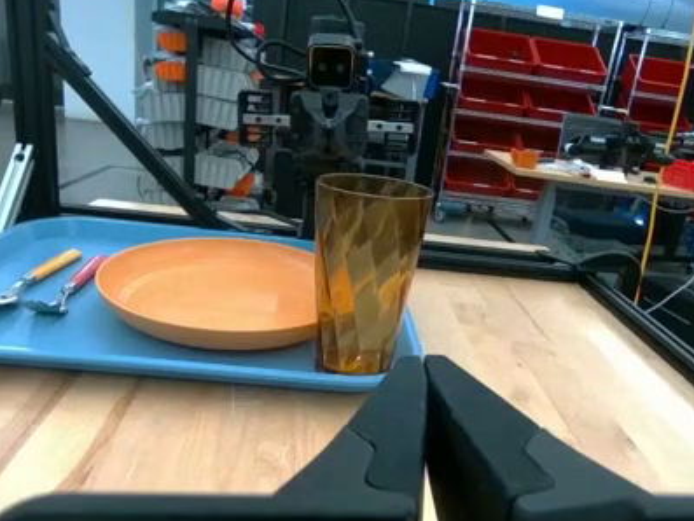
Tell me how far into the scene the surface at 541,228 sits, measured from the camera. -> 2.694 m
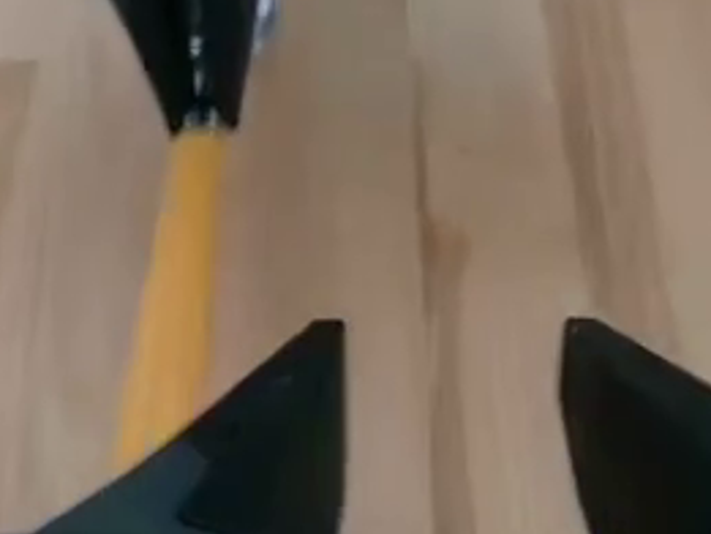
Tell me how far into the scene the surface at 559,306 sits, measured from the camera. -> 0.256 m
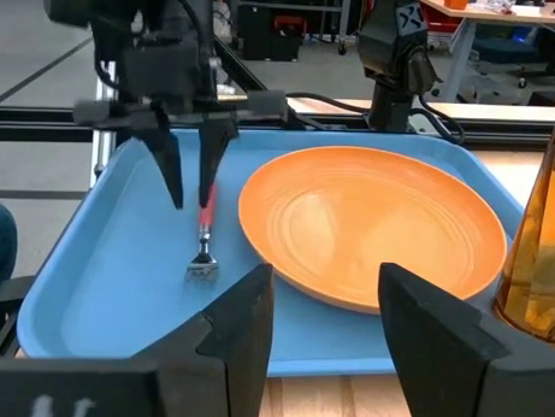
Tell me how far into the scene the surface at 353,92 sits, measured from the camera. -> 2.981 m
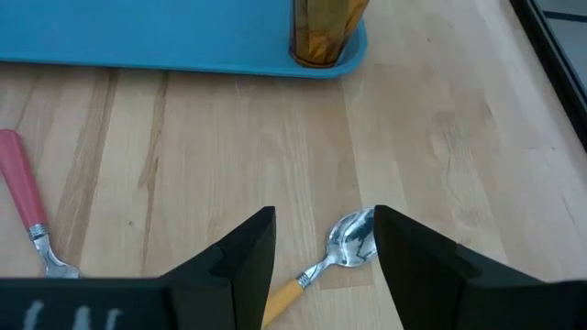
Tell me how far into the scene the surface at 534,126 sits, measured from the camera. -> 0.348 m
